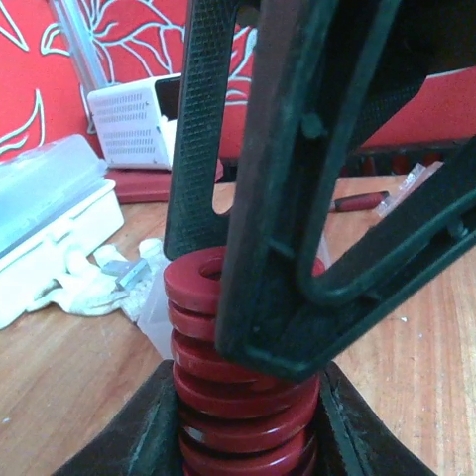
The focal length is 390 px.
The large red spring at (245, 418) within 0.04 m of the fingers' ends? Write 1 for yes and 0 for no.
1
